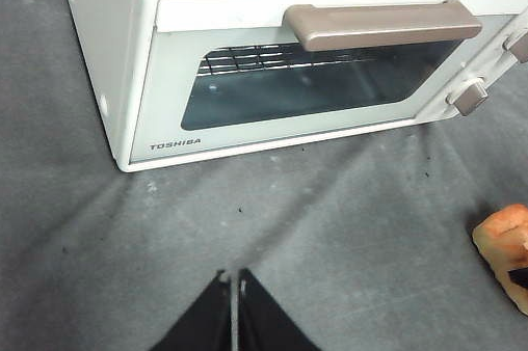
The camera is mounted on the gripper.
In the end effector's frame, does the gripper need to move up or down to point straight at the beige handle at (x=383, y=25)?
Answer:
up
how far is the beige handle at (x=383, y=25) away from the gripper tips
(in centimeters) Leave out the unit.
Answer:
20.1
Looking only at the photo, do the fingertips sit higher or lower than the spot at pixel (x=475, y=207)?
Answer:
lower
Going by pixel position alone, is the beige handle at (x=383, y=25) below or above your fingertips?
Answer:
above
